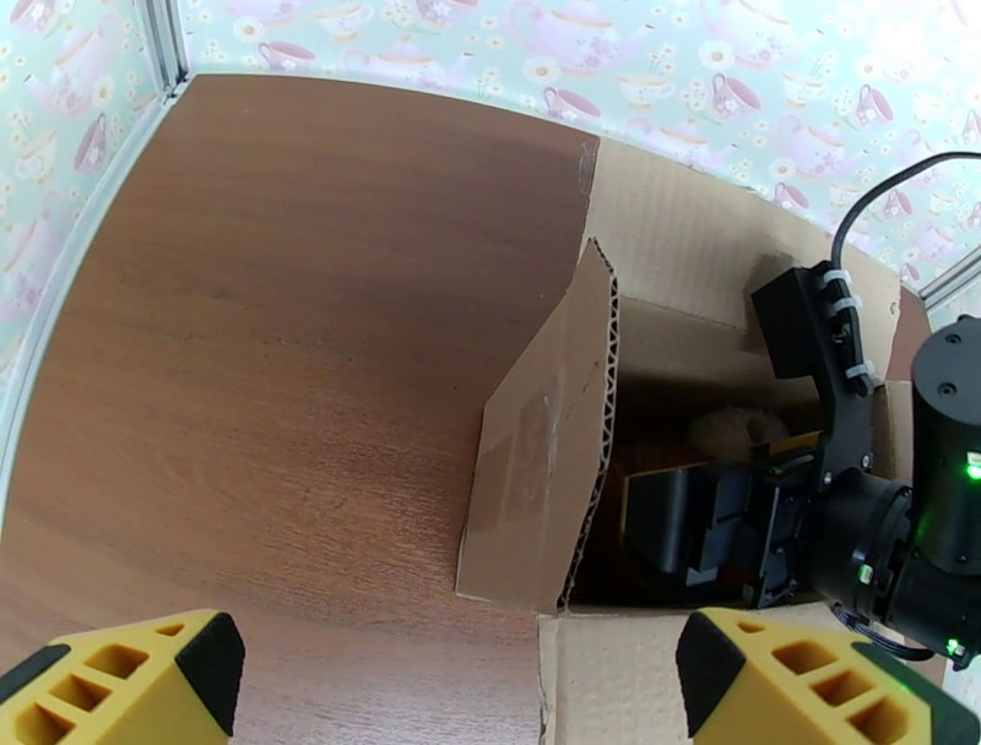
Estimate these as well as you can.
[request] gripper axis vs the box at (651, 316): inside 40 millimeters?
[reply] No
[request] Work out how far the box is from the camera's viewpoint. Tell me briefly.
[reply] Around 232 millimeters.
